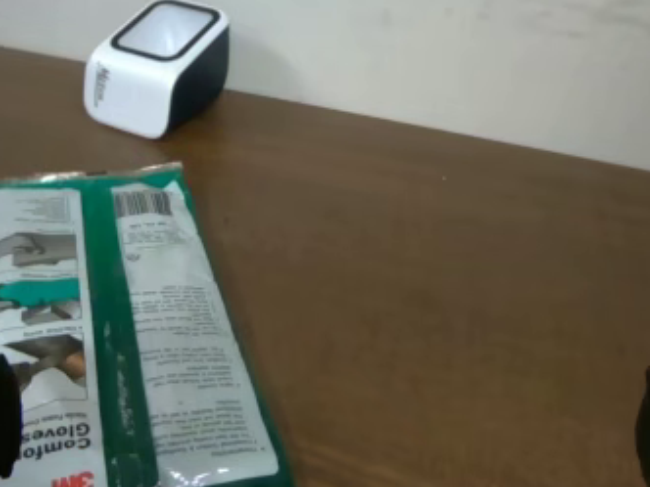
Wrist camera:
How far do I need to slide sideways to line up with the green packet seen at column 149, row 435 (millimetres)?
70 millimetres to the left.
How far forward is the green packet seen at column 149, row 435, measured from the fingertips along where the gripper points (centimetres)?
~12.7 centimetres.
